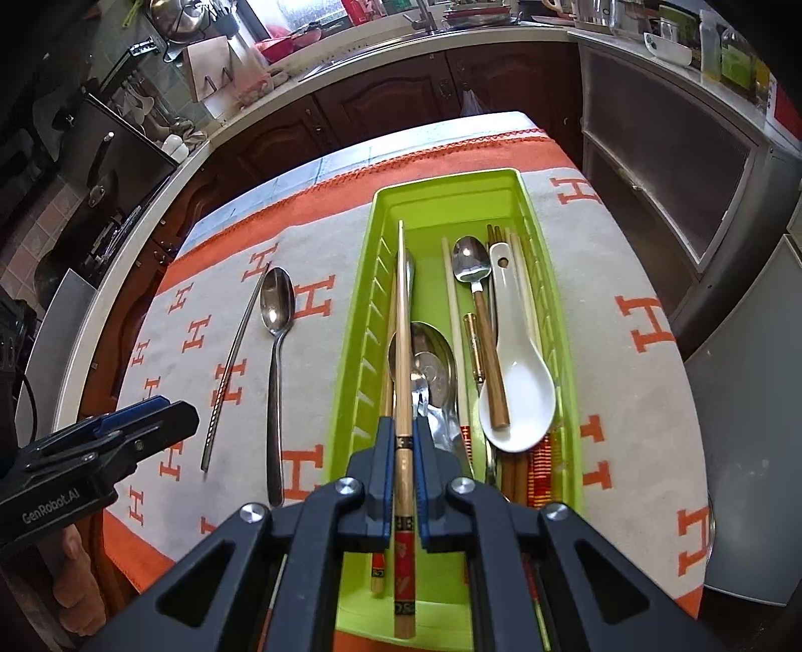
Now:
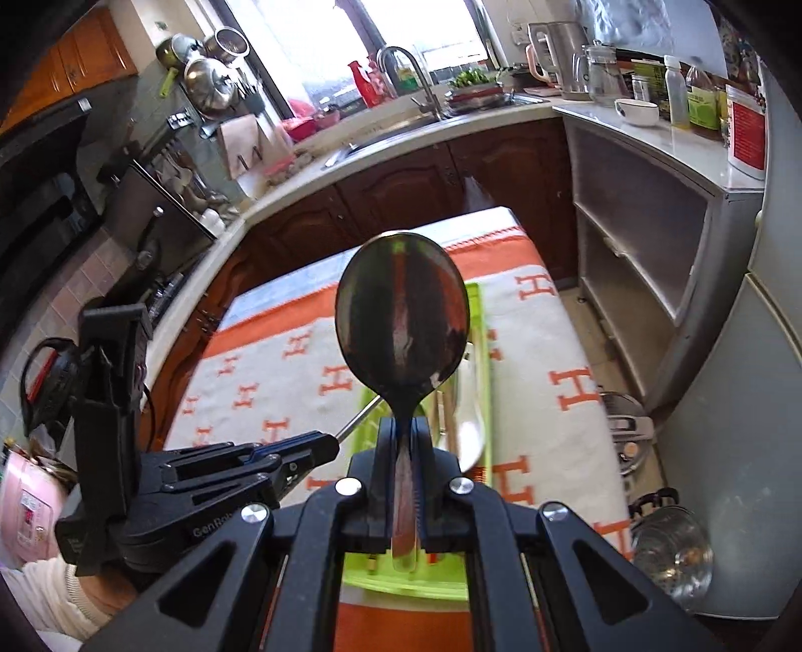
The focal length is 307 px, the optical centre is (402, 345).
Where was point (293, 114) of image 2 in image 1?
[270, 36]
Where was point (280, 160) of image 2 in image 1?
[253, 79]
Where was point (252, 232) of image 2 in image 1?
[218, 152]
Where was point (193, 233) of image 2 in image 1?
[156, 164]
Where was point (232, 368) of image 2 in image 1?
[183, 301]
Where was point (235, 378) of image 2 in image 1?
[187, 312]
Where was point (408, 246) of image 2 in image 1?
moved
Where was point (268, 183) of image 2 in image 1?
[239, 105]
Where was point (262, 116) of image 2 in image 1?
[234, 37]
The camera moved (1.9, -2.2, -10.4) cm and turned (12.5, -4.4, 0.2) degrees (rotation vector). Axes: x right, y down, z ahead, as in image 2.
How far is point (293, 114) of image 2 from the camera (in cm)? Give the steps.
Same point in image 1: (270, 36)
Lens distortion: too large to triangulate
Depth by eye ≈ 114.0 cm
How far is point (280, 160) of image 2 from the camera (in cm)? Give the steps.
Same point in image 1: (253, 79)
Lens distortion: too large to triangulate
Depth by eye ≈ 111.2 cm
